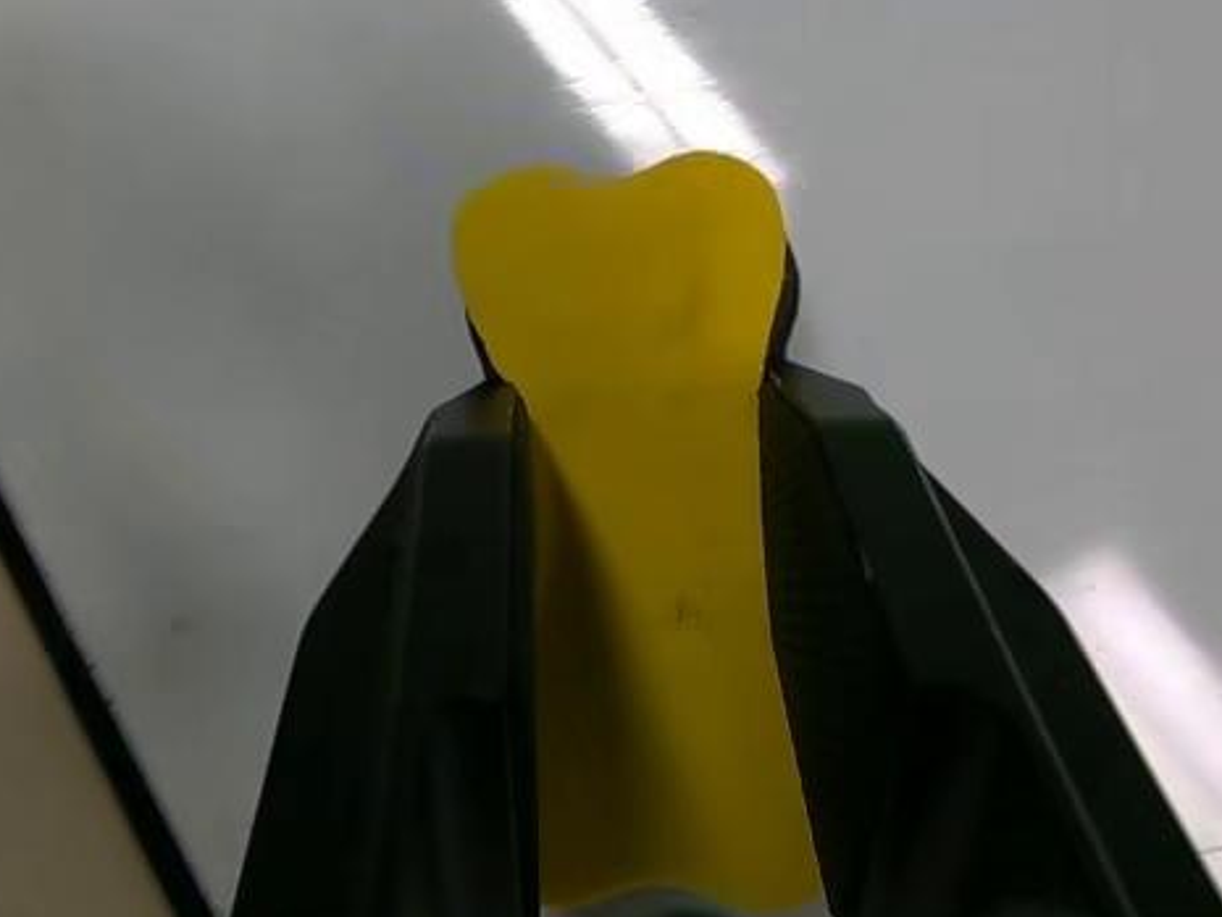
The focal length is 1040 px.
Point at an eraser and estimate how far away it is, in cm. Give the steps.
Pixel: (629, 342)
Edge pixels: (615, 178), (675, 887)
Size in the image = sqrt((675 - 615)**2 + (887 - 178)**2) = 712 px
Real size ~ 6.3 cm
Depth = focal length * real size / size in the image = 1040 * 6.3 / 712 = 9.2 cm
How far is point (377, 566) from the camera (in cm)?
7.1
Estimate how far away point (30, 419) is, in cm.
12.6
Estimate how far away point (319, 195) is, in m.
0.12
